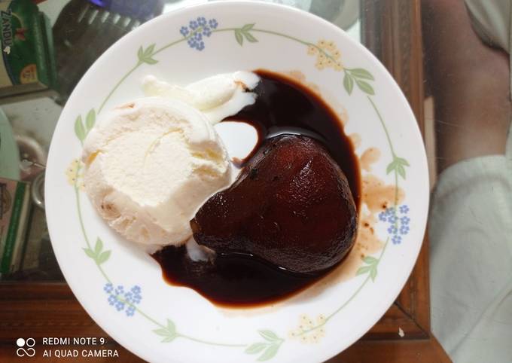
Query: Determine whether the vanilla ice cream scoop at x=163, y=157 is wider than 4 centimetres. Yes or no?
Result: yes
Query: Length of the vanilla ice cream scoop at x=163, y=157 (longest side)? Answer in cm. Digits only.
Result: 9.8
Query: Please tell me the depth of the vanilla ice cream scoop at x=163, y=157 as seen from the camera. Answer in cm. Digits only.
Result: 29.2
